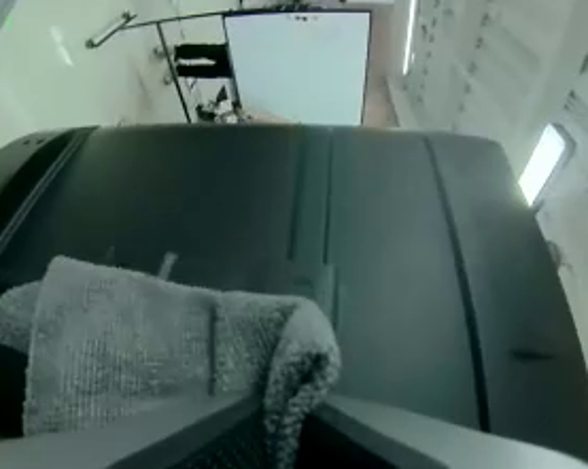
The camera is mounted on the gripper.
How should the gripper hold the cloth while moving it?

Pinch a thick fold firmly and keep it from slipping

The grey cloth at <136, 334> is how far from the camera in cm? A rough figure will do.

Close to 12 cm.

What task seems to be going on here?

Probably wiping a surface with a cloth

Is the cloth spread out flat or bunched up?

The cloth is bunched up and folded over near the gripper.

